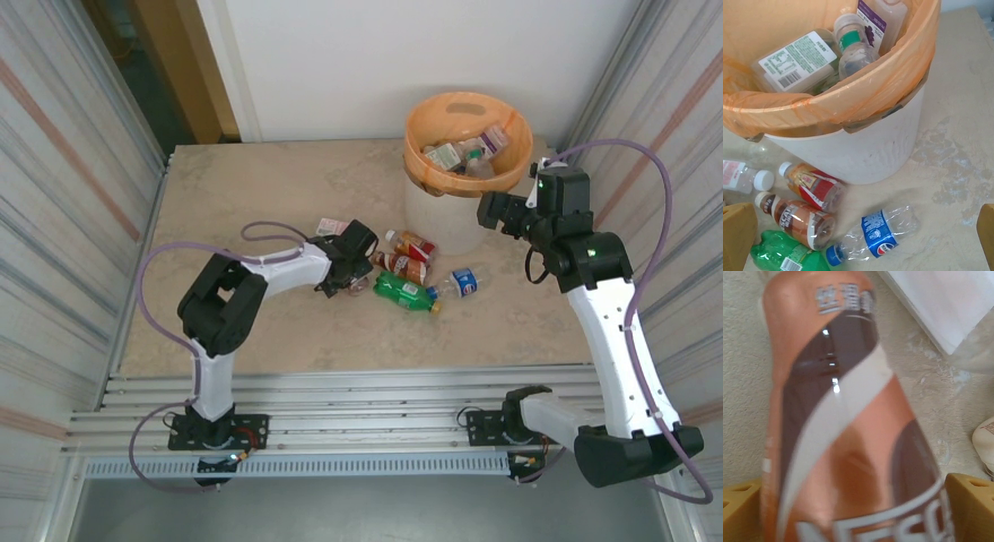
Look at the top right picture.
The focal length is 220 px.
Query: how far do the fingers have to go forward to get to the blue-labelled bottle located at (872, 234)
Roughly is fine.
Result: 7 inches
